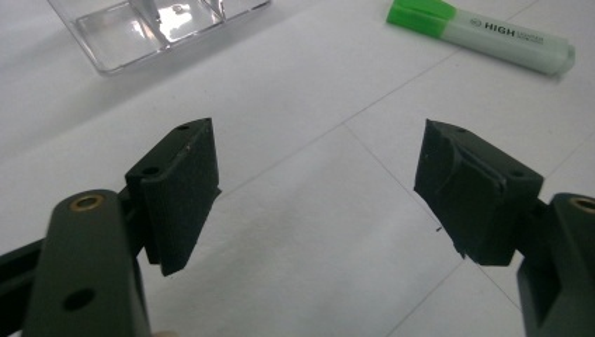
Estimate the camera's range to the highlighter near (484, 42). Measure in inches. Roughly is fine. Around 8 in.
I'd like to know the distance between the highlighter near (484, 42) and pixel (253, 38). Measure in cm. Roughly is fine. Roughly 15 cm.
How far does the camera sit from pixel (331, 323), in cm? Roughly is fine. That's 13 cm.
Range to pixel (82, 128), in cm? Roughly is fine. Depth: 16 cm.
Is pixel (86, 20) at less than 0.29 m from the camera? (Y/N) Y
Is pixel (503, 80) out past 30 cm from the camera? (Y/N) N
